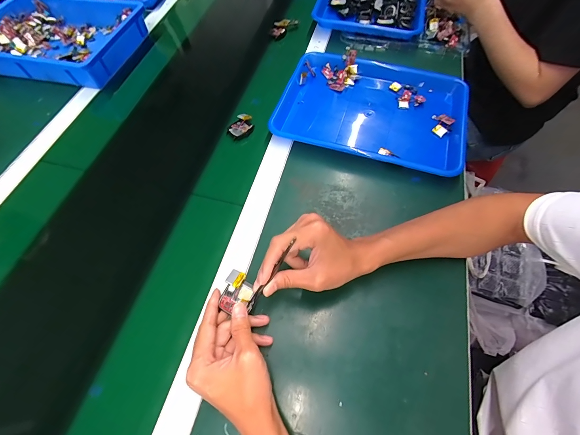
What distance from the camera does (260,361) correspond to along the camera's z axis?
0.958 feet

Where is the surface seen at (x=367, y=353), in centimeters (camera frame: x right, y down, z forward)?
(9.5, 16.7, 35.3)

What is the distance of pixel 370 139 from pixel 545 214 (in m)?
0.270

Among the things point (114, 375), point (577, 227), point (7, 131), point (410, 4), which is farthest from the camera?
point (410, 4)

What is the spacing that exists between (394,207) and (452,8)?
491mm

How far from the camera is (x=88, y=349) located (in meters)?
0.773

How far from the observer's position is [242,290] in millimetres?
360

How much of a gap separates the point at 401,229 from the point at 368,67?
0.389 metres

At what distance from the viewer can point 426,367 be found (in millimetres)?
344

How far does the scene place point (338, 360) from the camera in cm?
35.3

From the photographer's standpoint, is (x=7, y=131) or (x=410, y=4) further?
(x=410, y=4)

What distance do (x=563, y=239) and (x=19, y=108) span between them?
95.1 centimetres

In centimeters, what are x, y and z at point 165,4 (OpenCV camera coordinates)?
(-33.7, -57.4, 77.6)

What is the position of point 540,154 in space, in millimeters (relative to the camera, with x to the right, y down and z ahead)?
(1143, -289, 1312)

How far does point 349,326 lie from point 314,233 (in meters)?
0.146

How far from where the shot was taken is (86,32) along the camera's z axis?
27.51 inches

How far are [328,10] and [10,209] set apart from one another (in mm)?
772

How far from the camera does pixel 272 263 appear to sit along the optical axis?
30.9cm

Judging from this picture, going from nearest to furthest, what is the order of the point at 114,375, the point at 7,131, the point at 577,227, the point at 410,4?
the point at 577,227
the point at 114,375
the point at 7,131
the point at 410,4

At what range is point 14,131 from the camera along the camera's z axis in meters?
0.591

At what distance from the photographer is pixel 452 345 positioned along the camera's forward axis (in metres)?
0.359

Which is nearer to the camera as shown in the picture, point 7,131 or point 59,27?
point 7,131
